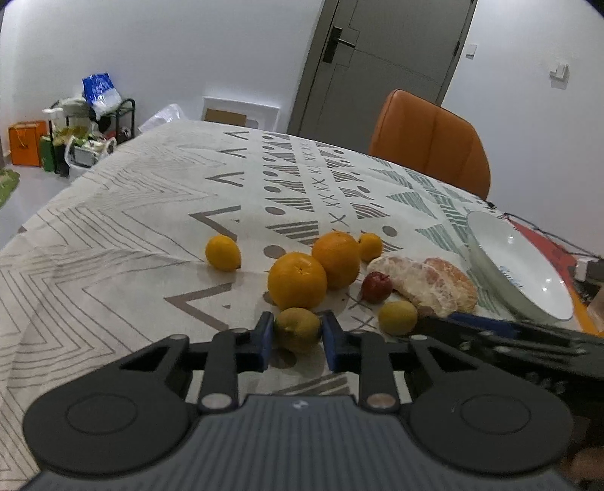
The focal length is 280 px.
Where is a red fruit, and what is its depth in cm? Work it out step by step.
Pixel: (376, 286)
Opposite edges: (370, 303), (383, 273)
Size in the image = sqrt((383 - 370)**2 + (303 - 273)**2) = 33 px
True size ~ 2.5 cm
Depth = focal length * true size / size in the image = 280 * 2.5 / 33 = 21.2 cm
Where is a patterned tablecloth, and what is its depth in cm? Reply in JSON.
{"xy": [125, 234], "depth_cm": 19.2}
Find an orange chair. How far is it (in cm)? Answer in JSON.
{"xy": [430, 143], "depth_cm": 75.6}
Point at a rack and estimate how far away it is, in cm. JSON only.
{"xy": [133, 116], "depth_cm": 137.6}
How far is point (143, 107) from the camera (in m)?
1.386
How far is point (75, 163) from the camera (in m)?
1.163
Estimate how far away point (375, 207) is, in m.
0.315
